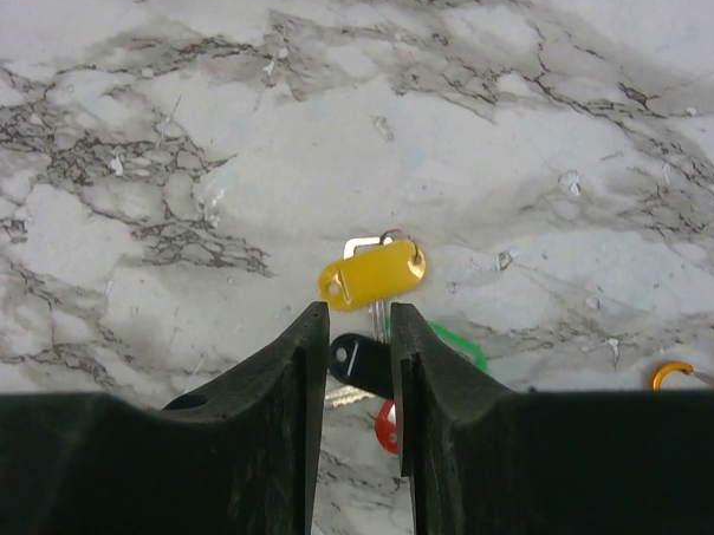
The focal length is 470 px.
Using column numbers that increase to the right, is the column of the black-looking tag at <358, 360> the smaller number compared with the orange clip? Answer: yes
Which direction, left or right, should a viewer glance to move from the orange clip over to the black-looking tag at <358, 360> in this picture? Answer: left
